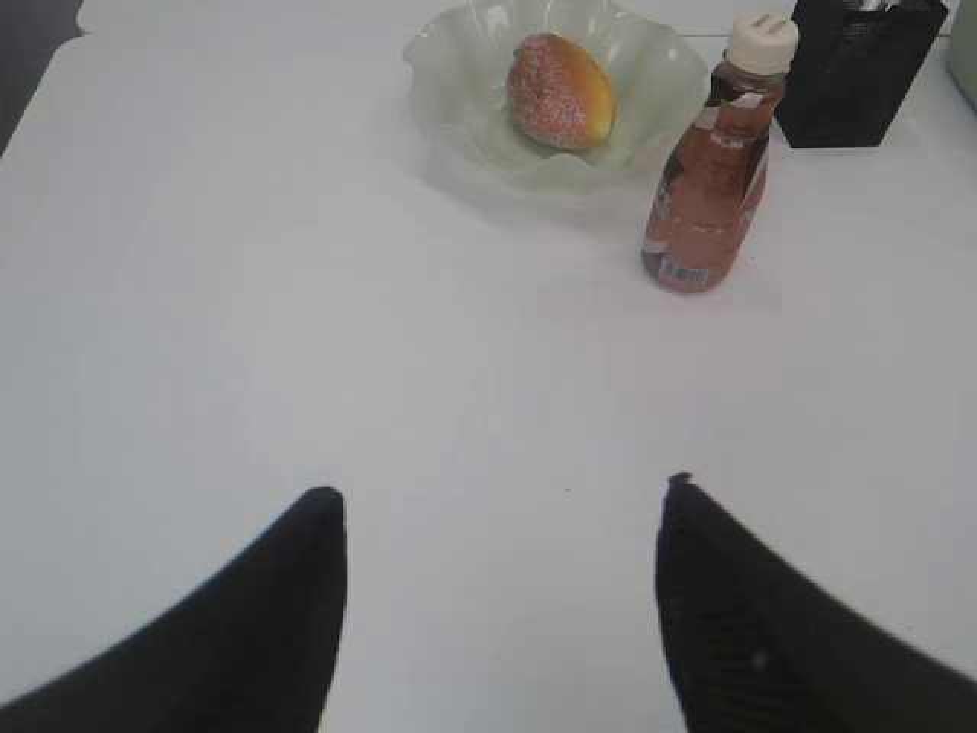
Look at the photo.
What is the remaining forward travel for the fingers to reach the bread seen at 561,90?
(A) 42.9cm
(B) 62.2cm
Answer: (A)
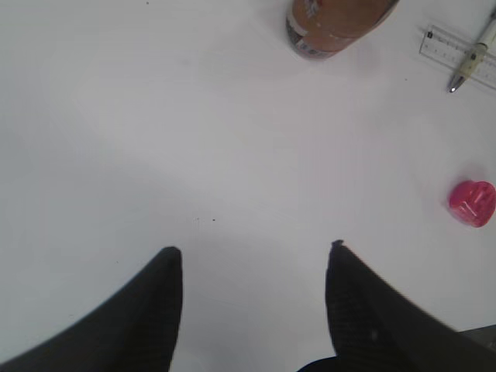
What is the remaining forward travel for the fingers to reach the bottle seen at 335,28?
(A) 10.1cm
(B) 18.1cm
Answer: (B)
